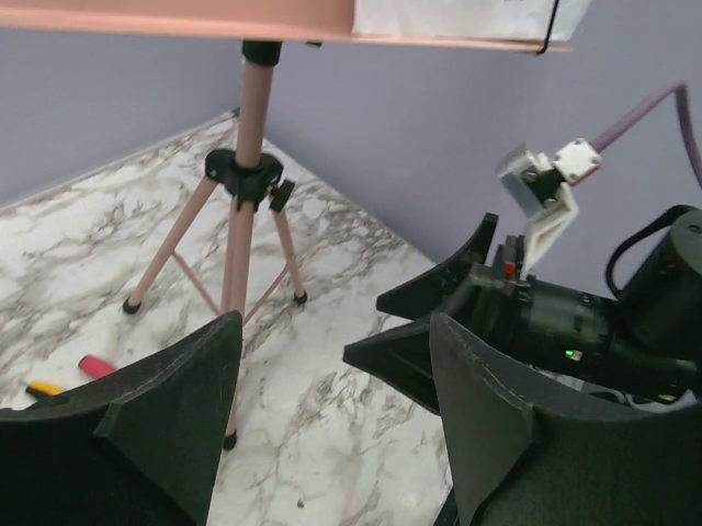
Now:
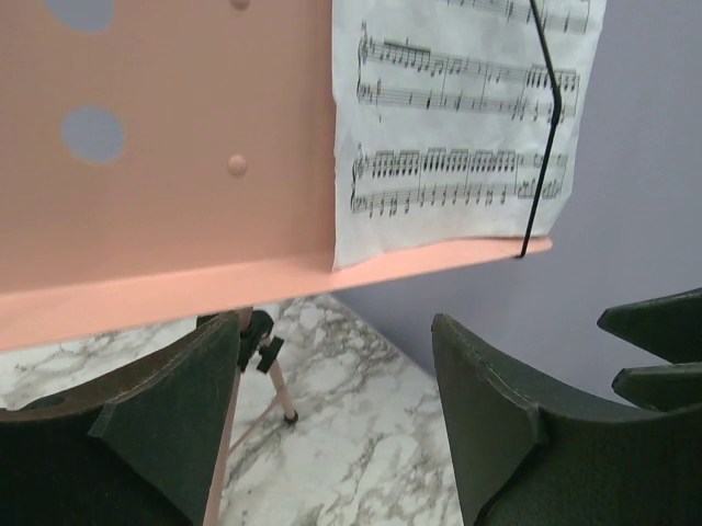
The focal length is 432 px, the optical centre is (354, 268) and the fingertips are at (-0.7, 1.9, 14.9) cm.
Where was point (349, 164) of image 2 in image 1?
out of view
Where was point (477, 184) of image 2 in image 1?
out of view
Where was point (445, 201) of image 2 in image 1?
out of view
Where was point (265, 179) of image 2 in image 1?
out of view
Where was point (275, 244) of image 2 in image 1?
[295, 12]
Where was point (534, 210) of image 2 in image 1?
[556, 9]
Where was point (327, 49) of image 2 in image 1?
out of view
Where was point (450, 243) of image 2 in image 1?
[468, 40]
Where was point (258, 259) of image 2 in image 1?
[278, 22]
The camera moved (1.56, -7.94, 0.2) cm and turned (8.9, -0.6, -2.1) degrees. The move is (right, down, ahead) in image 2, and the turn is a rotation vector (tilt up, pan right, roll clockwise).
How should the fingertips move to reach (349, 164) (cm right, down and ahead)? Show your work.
In image 1: out of view, so can't triangulate
Estimated depth ≈ 20.5 cm
Right of the camera = (x − centre x) × depth / focal length = (349 − 354) × 20.5 / 432 = -0.2 cm
Down from the camera = (y − centre y) × depth / focal length = (164 − 268) × 20.5 / 432 = -4.9 cm
From the fingertips = (right, down, depth) − fingertips = (-0.2, -4.9, 20.5) − (-0.7, 1.9, 14.9) = (0.5, -6.8, 5.6) cm
Between the fingers? no
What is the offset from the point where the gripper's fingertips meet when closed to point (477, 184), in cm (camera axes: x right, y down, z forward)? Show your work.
In image 1: out of view, so can't triangulate
Estimated depth ≈ 27.7 cm
Right of the camera = (x − centre x) × depth / focal length = (477 − 354) × 27.7 / 432 = 7.9 cm
Down from the camera = (y − centre y) × depth / focal length = (184 − 268) × 27.7 / 432 = -5.4 cm
From the fingertips = (right, down, depth) − fingertips = (7.9, -5.4, 27.7) − (-0.7, 1.9, 14.9) = (8.6, -7.3, 12.8) cm
Between the fingers? no
